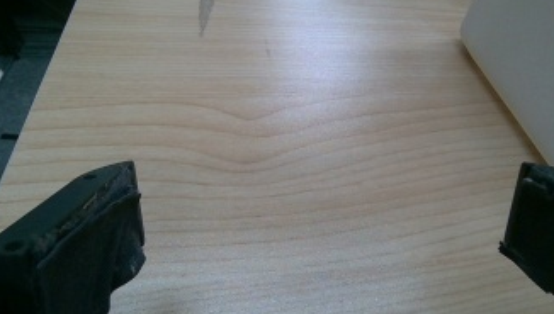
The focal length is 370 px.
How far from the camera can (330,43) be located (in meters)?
0.207

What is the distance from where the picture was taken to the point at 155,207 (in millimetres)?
127

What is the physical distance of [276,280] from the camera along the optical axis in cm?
11.3

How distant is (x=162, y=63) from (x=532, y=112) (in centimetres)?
17.2

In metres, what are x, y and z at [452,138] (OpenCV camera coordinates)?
(0.079, -0.008, 0.164)

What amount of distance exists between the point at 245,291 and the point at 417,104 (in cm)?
12.2

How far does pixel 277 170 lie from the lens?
5.61 inches

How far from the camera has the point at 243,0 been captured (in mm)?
229

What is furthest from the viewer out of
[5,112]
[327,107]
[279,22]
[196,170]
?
[5,112]

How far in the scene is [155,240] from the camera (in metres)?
0.119

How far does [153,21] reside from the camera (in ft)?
0.668

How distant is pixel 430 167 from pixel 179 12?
15.9cm

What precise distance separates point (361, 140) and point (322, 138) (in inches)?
0.67

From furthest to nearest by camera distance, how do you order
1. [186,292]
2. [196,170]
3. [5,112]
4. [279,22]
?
[5,112], [279,22], [196,170], [186,292]

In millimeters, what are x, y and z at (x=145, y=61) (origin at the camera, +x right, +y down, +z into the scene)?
(-63, -45, 179)

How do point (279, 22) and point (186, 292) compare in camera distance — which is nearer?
point (186, 292)

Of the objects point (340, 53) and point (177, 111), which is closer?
point (177, 111)

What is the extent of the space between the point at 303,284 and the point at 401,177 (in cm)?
6.2

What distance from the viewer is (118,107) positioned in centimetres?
15.7

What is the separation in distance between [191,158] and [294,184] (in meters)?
0.041

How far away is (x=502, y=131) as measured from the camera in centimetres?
17.1

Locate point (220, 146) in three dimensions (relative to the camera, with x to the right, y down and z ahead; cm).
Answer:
(-2.3, -0.4, 14.8)

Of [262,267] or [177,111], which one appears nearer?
[262,267]
